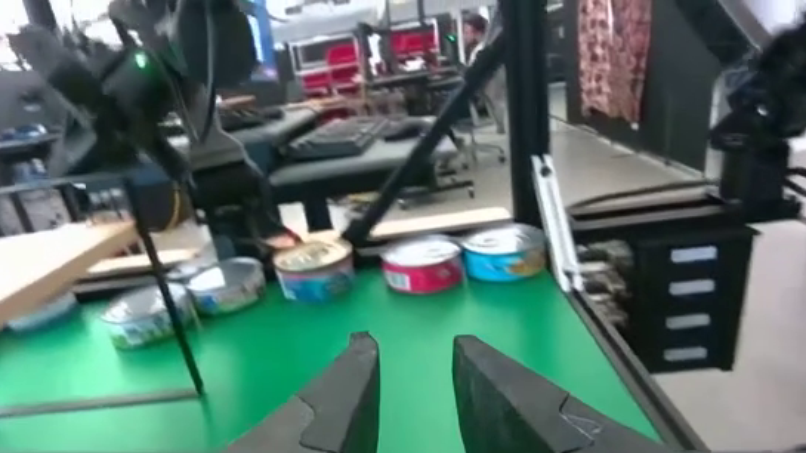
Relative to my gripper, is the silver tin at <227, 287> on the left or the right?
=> Left.
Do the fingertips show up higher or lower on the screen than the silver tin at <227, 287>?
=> Lower.
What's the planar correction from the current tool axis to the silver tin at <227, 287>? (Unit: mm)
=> 167mm to the left, then 134mm down.
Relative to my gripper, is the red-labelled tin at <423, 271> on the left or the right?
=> Right.
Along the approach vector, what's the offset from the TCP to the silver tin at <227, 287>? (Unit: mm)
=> 373mm.
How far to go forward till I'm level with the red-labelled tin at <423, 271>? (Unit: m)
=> 0.352m.
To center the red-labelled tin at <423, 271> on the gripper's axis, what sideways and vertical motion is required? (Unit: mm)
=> 38mm to the right, then 108mm down.
